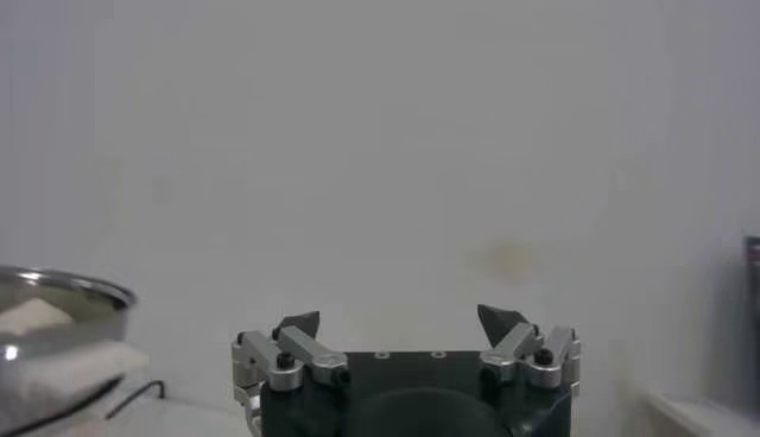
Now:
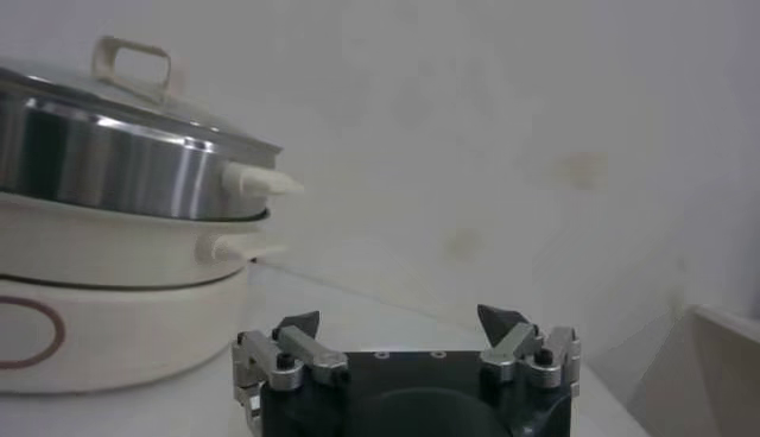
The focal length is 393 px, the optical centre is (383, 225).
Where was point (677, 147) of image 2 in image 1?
[591, 227]
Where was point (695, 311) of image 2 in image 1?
[645, 400]
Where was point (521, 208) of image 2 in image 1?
[444, 307]
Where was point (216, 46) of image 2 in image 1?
[112, 170]
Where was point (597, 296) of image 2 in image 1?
hidden
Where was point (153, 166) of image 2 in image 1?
out of view
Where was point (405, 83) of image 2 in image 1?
[307, 190]
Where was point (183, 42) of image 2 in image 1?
[77, 168]
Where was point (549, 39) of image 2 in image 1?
[445, 133]
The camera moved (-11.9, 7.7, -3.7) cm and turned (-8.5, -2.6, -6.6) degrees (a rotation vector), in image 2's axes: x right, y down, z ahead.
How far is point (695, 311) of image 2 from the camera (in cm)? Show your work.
Same point in image 1: (645, 400)
Lens distortion: small
With the camera's turn undone = (645, 400) rotated by (8.5, 2.6, 6.6) degrees = (637, 367)
Shift in x = 637 - 695 = -58 px
Pixels from centre = 637 - 383 = 254 px
Depth = (focal length * move right - pixels from centre * move ahead) / shift = (393 * (-11.9) - 254 * (-3.7)) / (-58) = (-4676.7 - (-939.8)) / (-58) = -3736.9 / (-58) = 64.4 cm
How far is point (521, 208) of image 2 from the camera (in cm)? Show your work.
Same point in image 1: (444, 307)
Lens distortion: small
With the camera's turn undone = (444, 307) rotated by (8.5, 2.6, 6.6) degrees = (455, 255)
Shift in x = 455 - 521 = -66 px
Pixels from centre = 455 - 383 = 72 px
Depth = (focal length * move right - pixels from centre * move ahead) / shift = (393 * (-11.9) - 72 * (-3.7)) / (-66) = (-4676.7 - (-266.4)) / (-66) = -4410.3 / (-66) = 66.8 cm
